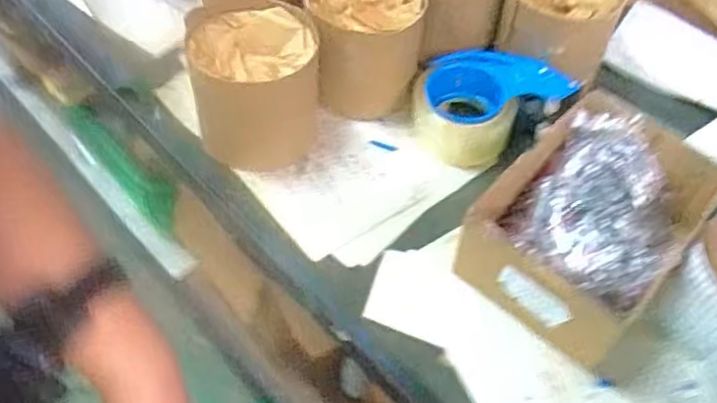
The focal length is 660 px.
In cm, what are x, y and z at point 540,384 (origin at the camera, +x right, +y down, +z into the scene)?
(15.0, 15.1, 53.1)

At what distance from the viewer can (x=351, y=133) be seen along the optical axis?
0.700m

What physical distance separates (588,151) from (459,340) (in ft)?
0.679

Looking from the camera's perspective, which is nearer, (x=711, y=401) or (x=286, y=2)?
(x=711, y=401)

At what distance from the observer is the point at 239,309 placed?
0.951 meters

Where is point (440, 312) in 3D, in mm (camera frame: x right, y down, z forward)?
(73, 98, 573)

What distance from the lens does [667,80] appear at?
28.82 inches

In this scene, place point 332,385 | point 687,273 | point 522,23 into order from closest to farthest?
1. point 687,273
2. point 522,23
3. point 332,385

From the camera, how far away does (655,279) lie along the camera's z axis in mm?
523

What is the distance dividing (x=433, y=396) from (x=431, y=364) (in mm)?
26

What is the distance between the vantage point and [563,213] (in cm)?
56.9

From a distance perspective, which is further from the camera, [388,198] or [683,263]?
[388,198]

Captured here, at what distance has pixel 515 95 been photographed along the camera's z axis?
65.5cm

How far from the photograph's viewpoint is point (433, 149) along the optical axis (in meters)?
0.667

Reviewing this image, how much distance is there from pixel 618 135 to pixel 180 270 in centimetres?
72.6

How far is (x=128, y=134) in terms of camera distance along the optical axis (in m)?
1.068

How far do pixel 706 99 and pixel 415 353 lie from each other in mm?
443

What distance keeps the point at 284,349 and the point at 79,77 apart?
0.534 m

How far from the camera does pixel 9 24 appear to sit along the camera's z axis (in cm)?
107.8

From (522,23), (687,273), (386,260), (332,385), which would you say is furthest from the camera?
(332,385)

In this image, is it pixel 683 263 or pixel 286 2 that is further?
pixel 286 2

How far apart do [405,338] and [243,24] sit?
327 millimetres

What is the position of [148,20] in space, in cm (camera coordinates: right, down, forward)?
(-23.7, -20.4, 78.2)
